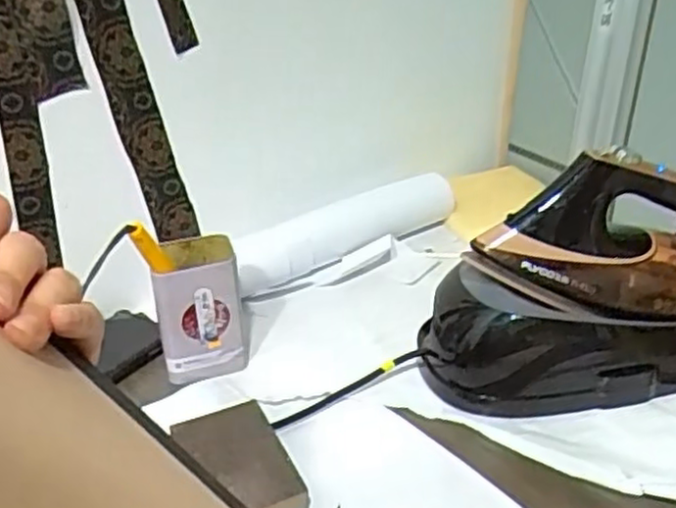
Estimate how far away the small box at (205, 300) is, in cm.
67.7
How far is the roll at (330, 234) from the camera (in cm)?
88.0
